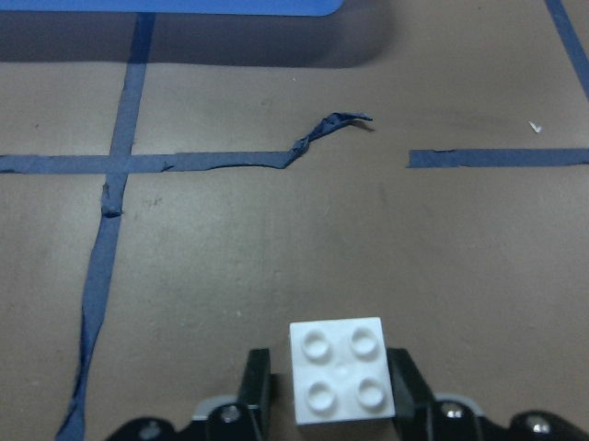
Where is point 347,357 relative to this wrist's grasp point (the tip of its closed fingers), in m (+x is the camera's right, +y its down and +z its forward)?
(0.005, -0.014, -0.019)

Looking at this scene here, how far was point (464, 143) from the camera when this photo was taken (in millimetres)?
208

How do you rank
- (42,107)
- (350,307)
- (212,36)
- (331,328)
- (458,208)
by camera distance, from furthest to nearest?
(212,36) > (42,107) > (458,208) > (350,307) > (331,328)

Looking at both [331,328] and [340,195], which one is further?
[340,195]

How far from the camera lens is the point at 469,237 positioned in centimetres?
18.6

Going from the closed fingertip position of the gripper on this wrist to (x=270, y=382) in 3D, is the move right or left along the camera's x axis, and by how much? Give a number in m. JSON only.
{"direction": "left", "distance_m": 0.022}

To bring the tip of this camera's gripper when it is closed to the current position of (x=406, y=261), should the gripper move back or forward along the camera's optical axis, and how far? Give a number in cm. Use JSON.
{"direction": "forward", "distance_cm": 2.1}

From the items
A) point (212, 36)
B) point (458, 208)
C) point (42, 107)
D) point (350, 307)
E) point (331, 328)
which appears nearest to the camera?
point (331, 328)

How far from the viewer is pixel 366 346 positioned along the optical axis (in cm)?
14.2

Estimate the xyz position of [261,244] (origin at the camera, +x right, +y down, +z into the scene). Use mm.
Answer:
(-16, 12, 182)

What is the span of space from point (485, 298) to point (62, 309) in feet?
0.56

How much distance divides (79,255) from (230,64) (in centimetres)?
12.3

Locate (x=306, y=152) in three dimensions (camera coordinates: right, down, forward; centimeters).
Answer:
(0.3, -3.1, 20.4)

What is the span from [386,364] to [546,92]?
0.574 feet

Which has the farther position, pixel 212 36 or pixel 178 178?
pixel 212 36

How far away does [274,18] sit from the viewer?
0.799 feet

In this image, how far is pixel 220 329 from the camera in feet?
0.55

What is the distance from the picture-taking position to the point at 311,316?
0.17 metres

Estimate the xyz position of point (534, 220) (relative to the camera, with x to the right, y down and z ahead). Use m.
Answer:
(0.105, 0.001, 0.190)

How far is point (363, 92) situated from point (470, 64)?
2.50 inches

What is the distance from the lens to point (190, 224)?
0.611ft

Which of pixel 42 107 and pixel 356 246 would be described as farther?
pixel 42 107

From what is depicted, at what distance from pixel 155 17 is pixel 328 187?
14.6 cm

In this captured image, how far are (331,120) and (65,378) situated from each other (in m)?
0.16

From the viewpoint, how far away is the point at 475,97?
22.1 cm

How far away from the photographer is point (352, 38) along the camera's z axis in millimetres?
238

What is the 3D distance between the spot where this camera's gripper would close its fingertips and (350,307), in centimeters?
2.8
